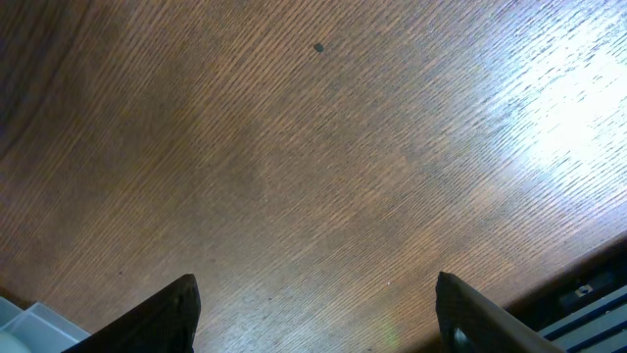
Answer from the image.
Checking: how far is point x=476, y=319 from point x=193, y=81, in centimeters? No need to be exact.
17 centimetres
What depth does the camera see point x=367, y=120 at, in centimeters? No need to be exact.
18 centimetres
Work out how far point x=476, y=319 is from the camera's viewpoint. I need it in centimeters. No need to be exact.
7 centimetres
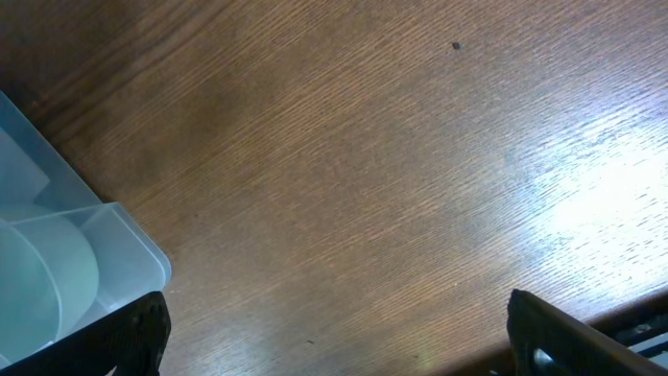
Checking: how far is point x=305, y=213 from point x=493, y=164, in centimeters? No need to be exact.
13 centimetres
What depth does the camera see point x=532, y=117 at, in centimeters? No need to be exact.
21 centimetres
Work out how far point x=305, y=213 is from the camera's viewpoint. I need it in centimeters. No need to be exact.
24 centimetres
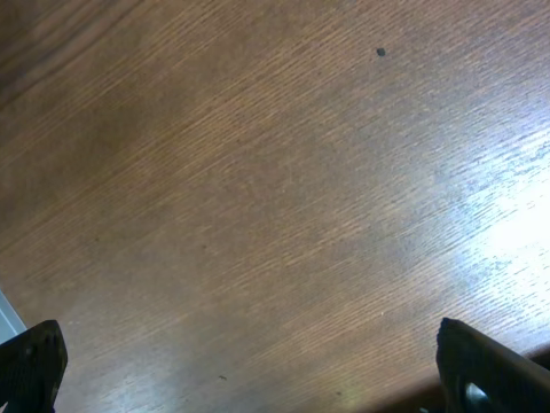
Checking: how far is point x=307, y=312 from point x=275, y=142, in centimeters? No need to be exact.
11 centimetres
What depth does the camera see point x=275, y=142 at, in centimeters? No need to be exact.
23 centimetres
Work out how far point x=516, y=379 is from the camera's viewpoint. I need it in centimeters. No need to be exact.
7 centimetres
